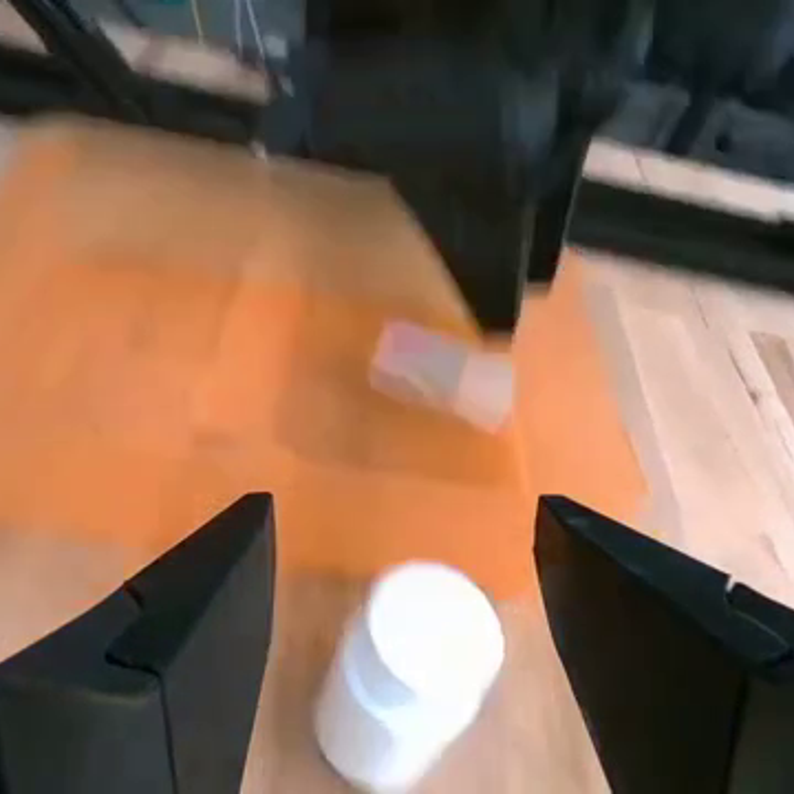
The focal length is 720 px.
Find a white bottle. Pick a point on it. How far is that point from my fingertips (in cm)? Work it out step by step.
Where the fingertips would meet: at (414, 521), depth: about 10.9 cm
White bottle: at (415, 647), depth: about 18.0 cm
Forward = object depth - fingertip depth = 18.0 - 10.9 = 7.1 cm
Right of the fingertips: about 0.7 cm
Down from the fingertips: about 4.4 cm
Distance = sqrt(forward^2 + right^2 + down^2) = sqrt(7.1^2 + 0.7^2 + 4.4^2) = 8.4 cm
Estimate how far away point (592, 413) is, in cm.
26.7
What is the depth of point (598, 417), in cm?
26.4
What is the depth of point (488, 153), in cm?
15.9
